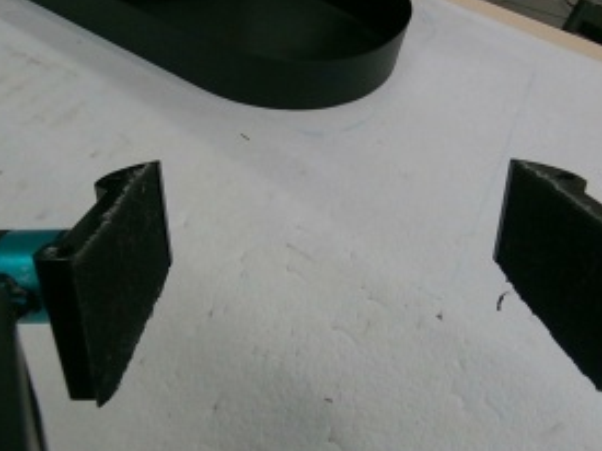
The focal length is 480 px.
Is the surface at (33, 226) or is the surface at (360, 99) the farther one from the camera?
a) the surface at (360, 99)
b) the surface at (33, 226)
a
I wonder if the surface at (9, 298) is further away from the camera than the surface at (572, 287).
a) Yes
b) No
b
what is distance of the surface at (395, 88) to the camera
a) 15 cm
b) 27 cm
b
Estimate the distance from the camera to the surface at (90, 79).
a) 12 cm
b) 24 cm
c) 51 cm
b
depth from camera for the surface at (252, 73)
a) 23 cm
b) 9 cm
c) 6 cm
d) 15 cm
a
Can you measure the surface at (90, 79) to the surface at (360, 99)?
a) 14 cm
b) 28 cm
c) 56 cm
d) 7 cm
a
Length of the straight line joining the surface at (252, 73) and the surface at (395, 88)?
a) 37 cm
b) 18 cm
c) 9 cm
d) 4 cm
c
